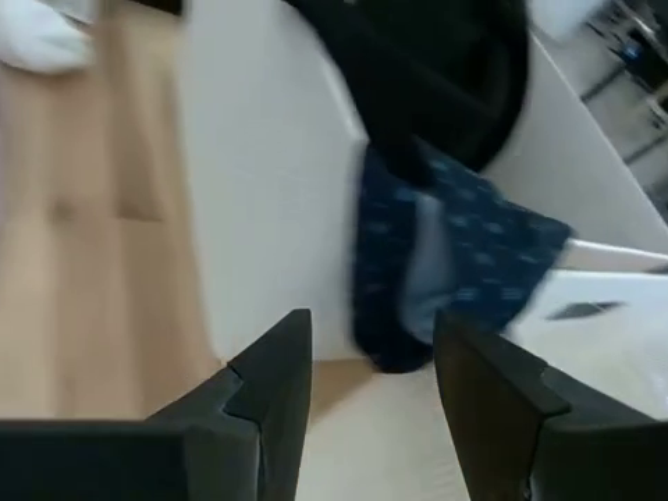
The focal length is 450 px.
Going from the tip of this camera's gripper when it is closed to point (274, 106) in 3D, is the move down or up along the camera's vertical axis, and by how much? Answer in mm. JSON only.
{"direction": "up", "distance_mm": 97}

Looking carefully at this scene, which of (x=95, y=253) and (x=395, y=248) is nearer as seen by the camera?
(x=395, y=248)

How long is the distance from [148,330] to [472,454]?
0.278 metres

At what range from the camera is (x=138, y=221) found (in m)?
0.350

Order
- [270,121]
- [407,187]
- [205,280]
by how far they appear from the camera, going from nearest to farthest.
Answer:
[407,187], [270,121], [205,280]

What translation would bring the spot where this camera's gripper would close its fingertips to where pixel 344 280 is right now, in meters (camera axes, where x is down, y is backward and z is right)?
(-0.005, -0.100, -0.003)

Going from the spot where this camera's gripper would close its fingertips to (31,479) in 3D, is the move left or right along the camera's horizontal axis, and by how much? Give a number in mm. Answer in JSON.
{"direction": "left", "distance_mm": 32}

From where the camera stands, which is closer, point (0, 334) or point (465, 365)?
point (465, 365)

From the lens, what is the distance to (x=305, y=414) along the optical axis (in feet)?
0.302

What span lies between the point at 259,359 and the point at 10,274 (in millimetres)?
283

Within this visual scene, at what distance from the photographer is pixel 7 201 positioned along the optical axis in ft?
0.992

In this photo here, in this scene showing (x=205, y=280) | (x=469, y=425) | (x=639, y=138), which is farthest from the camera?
(x=639, y=138)

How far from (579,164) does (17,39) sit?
1.545ft

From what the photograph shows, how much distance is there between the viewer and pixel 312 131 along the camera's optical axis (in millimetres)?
209

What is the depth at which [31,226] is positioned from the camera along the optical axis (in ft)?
0.994

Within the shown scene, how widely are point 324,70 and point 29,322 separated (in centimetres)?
23.6

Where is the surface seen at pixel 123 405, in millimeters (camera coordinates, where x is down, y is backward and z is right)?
(98, -277, -133)

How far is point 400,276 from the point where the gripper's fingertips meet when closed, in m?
0.071

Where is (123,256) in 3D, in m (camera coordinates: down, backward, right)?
(0.005, -0.328, -0.157)

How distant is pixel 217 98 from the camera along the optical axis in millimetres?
325

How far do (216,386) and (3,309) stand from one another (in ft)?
0.898

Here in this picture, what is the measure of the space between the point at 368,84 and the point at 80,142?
27.5 centimetres

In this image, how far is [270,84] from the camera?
245 millimetres

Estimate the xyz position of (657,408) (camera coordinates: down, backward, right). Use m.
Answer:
(0.114, -0.326, 0.234)

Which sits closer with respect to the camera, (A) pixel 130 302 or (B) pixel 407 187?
(B) pixel 407 187

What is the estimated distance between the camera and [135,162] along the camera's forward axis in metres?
0.378

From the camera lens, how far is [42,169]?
32.9 centimetres
